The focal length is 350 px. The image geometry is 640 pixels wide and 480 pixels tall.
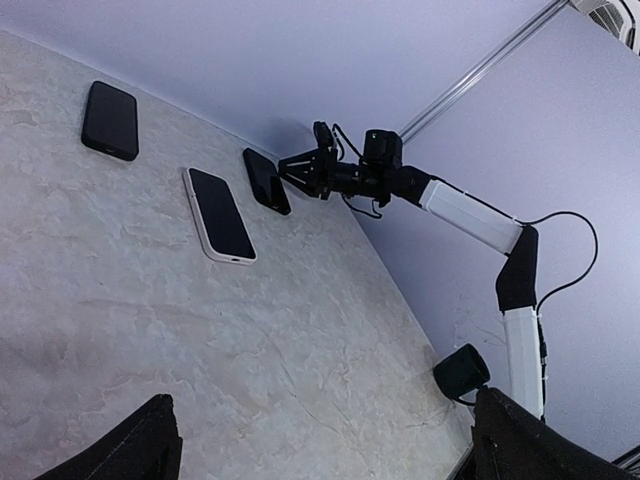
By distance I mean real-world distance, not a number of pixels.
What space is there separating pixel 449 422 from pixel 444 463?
0.378ft

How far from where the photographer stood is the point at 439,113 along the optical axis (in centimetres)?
91.4

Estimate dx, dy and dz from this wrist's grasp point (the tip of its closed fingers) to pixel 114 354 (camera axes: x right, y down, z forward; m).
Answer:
(-0.155, 0.034, 0.128)

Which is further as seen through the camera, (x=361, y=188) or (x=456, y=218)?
(x=361, y=188)

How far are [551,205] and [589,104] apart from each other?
0.300 metres

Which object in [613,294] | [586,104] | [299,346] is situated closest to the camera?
[299,346]

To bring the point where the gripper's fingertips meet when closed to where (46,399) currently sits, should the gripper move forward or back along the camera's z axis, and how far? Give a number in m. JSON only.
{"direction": "forward", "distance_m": 0.065}

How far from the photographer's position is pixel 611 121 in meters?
0.631

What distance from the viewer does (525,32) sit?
2.536 ft

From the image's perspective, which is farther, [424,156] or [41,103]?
[424,156]

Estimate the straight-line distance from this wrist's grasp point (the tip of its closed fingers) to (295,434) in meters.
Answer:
0.248

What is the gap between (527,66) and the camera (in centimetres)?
78.2

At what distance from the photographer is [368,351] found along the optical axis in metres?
0.514

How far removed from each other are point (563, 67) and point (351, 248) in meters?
0.764

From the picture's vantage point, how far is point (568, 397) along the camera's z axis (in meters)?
0.597

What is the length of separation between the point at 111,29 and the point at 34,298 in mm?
453

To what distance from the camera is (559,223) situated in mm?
690

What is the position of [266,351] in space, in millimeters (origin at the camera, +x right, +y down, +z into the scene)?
(-57, 116, 355)

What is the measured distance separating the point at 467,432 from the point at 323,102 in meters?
0.756

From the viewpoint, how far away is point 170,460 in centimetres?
8.4

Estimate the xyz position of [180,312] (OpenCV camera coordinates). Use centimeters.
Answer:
(-12.8, 6.5, 30.1)

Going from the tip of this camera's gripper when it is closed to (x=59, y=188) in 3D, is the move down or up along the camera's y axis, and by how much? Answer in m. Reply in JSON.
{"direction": "up", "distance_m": 0.100}

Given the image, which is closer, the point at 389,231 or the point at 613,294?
the point at 613,294

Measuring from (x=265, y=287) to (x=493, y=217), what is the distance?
1.197ft

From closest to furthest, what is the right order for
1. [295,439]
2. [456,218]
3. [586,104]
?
[295,439], [456,218], [586,104]

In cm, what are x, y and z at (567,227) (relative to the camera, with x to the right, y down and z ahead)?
(56.6, -3.0, 67.6)

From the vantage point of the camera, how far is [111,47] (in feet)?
1.451
